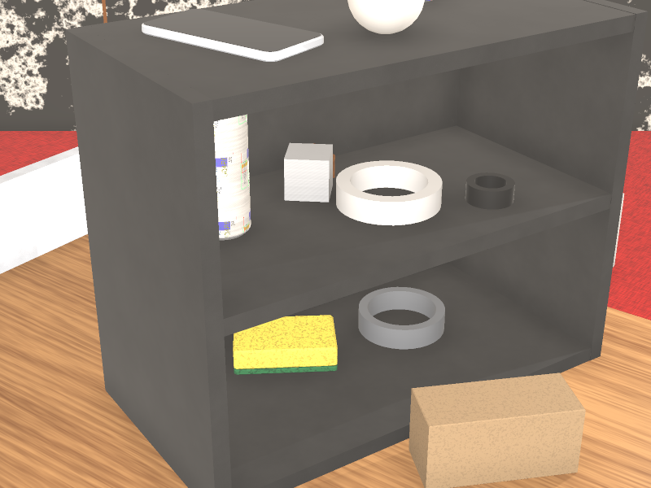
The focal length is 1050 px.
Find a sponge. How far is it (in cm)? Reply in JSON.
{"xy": [287, 346], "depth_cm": 108.0}
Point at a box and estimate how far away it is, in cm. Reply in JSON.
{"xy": [495, 430], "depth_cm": 92.9}
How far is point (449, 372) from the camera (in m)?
1.09
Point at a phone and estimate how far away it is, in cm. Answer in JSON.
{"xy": [233, 34], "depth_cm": 87.6}
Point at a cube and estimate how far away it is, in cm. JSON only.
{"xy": [308, 172], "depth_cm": 102.0}
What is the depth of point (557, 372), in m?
1.11
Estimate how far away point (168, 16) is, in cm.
92.8
